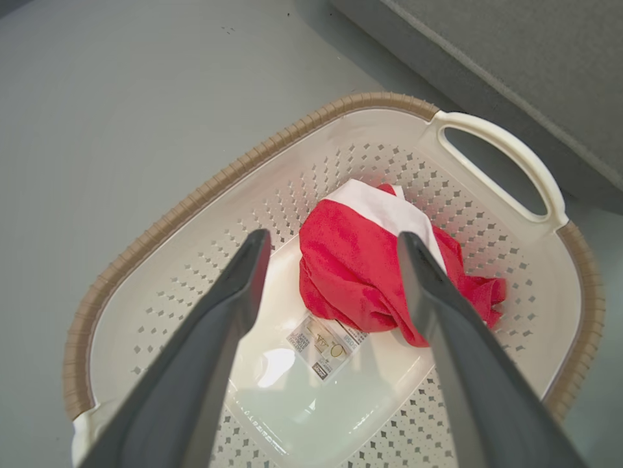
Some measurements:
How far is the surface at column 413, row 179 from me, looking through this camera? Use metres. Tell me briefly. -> Approximately 0.294 m.
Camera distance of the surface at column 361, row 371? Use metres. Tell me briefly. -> Roughly 0.327 m.
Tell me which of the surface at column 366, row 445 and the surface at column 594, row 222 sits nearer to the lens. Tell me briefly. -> The surface at column 366, row 445 is closer to the camera.
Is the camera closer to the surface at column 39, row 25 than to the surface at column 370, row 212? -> no
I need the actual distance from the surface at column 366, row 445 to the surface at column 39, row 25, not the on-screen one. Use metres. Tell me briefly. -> Approximately 0.747 m.
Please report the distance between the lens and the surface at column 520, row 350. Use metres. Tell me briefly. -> It's roughly 0.238 m from the lens.
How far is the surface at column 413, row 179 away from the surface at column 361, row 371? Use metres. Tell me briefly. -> The distance is about 0.200 m.
